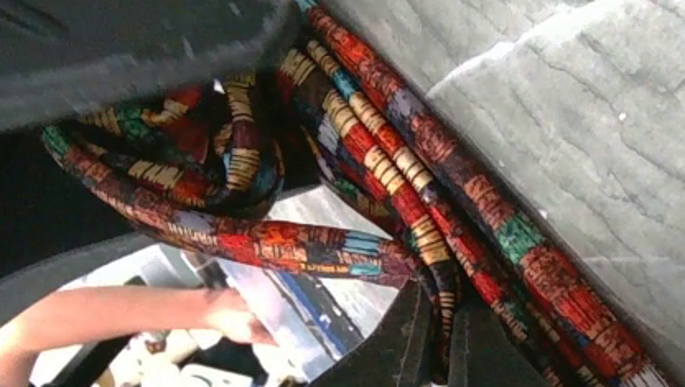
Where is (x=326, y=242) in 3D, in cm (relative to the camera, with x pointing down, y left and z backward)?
(1.0, 0.2, -14.4)

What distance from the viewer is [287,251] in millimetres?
146

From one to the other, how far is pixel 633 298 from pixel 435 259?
3.7 cm

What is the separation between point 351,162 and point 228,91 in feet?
0.103

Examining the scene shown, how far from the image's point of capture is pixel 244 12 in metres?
0.122

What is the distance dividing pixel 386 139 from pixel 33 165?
0.334ft

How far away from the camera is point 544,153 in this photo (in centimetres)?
9.8

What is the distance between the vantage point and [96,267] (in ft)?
0.618

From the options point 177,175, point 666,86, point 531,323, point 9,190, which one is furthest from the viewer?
point 9,190

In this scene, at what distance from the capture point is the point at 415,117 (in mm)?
122

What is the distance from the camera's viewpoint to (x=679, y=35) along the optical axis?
64mm

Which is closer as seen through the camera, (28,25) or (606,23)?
(606,23)

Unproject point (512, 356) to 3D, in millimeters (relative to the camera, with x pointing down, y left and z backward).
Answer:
(22, -23, -95)

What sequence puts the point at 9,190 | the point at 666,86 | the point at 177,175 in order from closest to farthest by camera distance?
the point at 666,86, the point at 177,175, the point at 9,190

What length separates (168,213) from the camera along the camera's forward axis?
0.150 m

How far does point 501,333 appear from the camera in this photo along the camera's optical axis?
10.5 centimetres

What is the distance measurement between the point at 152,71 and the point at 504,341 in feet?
0.229

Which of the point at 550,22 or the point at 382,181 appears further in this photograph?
the point at 382,181

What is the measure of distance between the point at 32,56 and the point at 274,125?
46mm

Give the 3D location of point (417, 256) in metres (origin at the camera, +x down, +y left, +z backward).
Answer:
(0.011, -0.014, -0.131)

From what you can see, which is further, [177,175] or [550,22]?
[177,175]

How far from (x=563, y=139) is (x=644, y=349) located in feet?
0.127

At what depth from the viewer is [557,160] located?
0.316 ft
